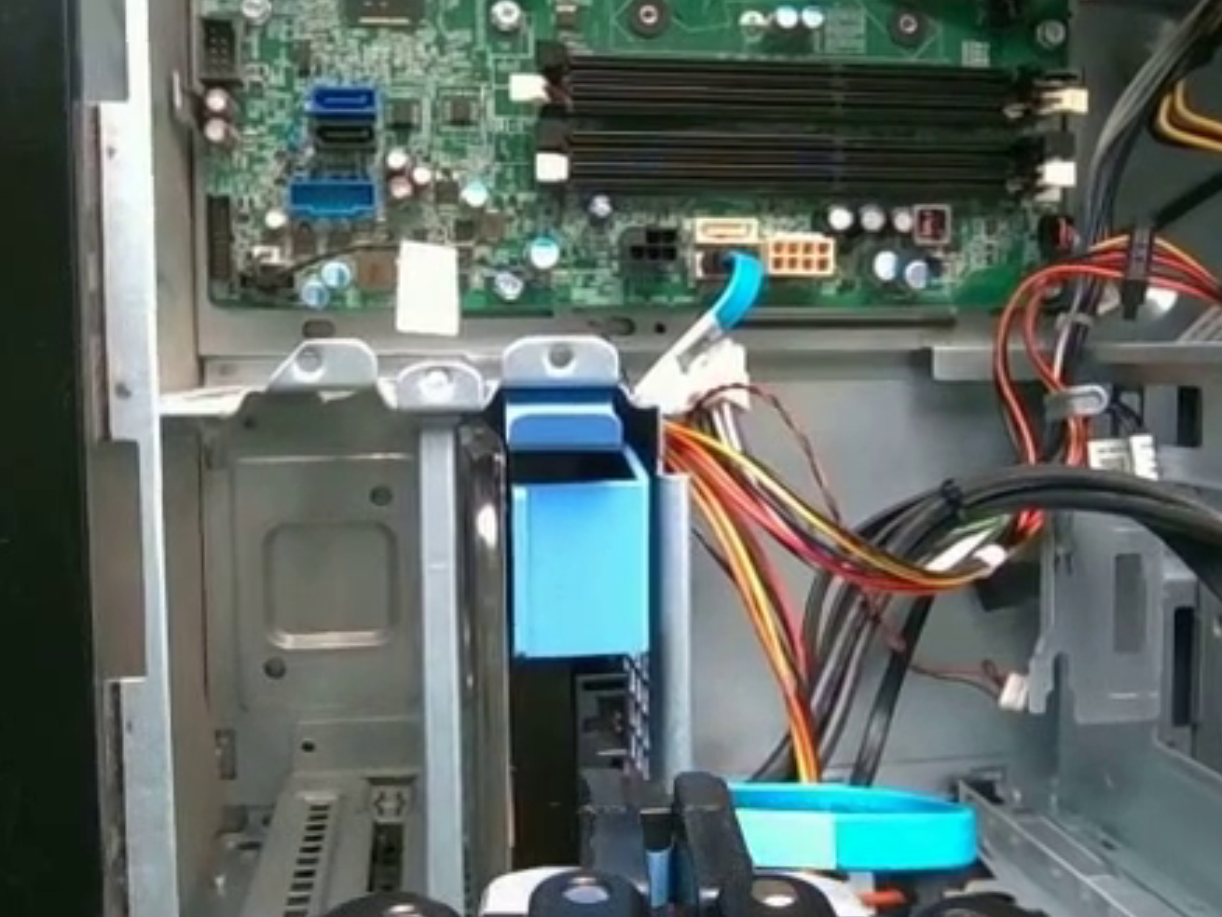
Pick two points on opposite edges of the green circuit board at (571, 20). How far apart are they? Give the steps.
True size ≈ 24.5 cm
Endpoints: (199, 20), (1064, 20)
Apparent size = 1064 - 199 = 865 px
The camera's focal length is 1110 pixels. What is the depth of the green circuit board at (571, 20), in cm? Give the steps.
Distance = focal length * true size / apparent size = 1110 * 24.5 / 865 = 31.4 cm
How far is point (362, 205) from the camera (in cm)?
29.8
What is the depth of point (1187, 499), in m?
0.248
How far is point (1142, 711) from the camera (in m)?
0.291
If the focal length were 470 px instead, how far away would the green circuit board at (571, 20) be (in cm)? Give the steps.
Distance = focal length * true size / apparent size = 470 * 24.5 / 865 = 13.3 cm
